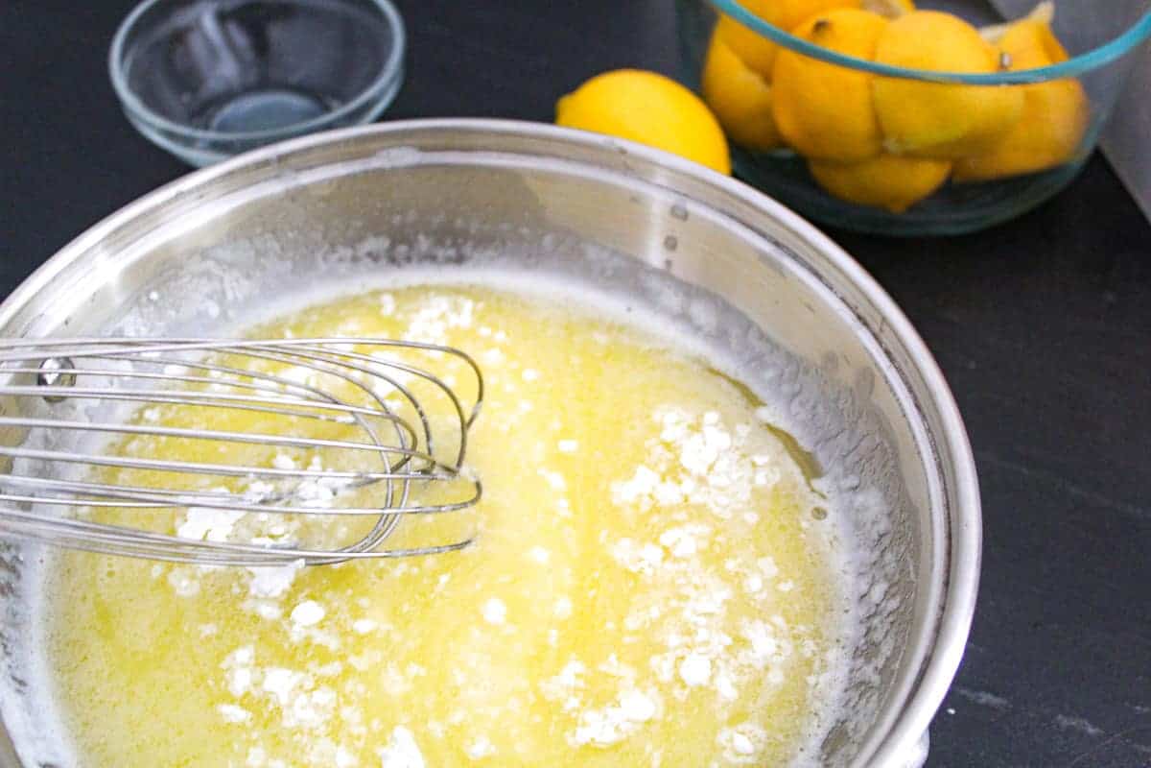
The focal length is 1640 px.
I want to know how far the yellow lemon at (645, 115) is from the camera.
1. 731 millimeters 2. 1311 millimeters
1
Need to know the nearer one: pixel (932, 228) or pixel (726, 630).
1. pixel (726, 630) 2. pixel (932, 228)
1
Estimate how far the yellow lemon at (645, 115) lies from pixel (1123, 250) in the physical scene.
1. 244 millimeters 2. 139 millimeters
1
